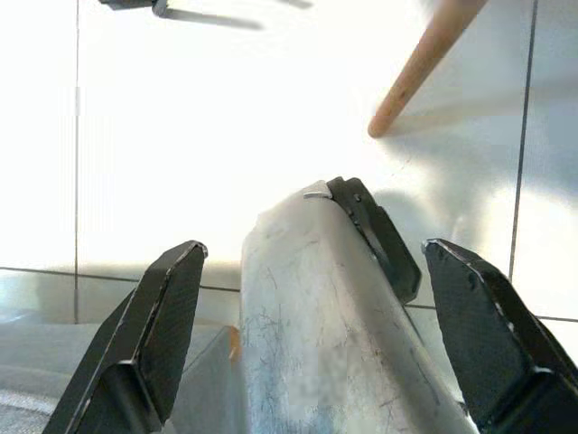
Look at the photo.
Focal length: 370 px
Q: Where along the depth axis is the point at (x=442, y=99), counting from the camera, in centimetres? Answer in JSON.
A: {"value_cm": 46.4}
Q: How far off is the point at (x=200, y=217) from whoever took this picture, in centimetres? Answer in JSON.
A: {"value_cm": 51.3}
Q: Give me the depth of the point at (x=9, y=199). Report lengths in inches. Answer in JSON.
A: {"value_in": 22.5}
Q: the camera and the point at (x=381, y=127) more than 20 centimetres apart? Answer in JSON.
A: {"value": true}
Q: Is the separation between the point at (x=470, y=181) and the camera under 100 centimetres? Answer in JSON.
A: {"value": true}
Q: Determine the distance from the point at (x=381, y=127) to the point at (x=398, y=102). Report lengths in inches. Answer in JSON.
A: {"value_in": 3.0}
